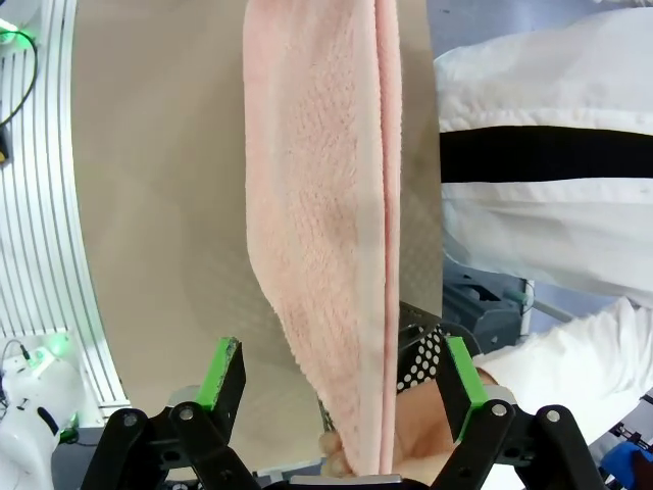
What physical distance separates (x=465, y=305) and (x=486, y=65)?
111.6 centimetres

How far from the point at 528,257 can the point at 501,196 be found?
104 millimetres

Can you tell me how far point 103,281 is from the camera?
0.500 metres

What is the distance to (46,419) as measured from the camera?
465mm

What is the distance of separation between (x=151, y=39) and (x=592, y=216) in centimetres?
65.2

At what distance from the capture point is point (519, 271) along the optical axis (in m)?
0.559

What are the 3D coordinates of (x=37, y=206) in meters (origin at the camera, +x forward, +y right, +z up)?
(0.556, -0.567, 0.088)

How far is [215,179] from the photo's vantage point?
1.711 ft

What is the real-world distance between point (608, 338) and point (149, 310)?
0.638 m

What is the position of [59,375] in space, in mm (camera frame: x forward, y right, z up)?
(574, -541, -248)

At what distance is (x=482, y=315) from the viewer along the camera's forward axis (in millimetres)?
1344

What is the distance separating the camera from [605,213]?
34.4cm

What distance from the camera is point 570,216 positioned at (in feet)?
1.301

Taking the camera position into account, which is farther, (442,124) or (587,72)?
(442,124)

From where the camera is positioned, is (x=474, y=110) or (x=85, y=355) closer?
(x=474, y=110)

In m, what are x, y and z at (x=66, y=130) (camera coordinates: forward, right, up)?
(0.548, -0.495, 0.231)

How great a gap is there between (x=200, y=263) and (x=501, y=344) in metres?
1.323

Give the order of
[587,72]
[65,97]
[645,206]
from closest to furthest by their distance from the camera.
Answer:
[645,206] → [587,72] → [65,97]

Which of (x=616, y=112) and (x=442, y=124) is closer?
(x=616, y=112)

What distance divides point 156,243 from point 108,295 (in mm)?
119

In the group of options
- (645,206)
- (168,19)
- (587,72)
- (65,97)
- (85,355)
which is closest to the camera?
(645,206)

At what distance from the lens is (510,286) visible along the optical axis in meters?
1.860

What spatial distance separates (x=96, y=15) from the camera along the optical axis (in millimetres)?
407
